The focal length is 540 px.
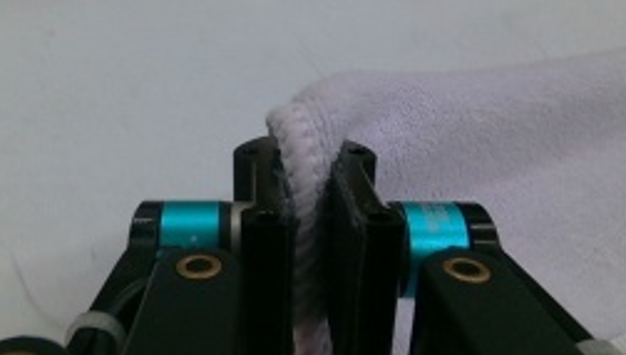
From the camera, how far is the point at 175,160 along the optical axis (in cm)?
19.9

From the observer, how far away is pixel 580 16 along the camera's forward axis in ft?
1.122

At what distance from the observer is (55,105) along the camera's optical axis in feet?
0.652

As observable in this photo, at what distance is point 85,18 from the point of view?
233mm

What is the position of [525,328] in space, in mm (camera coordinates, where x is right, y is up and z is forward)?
(24, -17, 65)

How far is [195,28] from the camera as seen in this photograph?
24.7cm

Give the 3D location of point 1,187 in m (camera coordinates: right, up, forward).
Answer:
(-0.107, -0.004, 0.172)

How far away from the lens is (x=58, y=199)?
0.176m

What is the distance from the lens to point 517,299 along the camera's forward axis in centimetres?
6.9

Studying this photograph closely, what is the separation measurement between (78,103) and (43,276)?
0.075 meters

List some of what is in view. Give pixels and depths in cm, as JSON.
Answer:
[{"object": "hem", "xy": [314, 177], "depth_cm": 10.9}]

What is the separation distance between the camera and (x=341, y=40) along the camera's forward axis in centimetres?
27.0

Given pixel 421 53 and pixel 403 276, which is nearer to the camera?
pixel 403 276

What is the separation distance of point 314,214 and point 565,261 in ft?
0.486

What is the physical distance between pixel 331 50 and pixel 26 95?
140mm

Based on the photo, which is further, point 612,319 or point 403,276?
point 612,319

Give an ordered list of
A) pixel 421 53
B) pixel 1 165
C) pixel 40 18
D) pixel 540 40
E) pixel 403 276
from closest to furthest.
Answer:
pixel 403 276 < pixel 1 165 < pixel 40 18 < pixel 421 53 < pixel 540 40
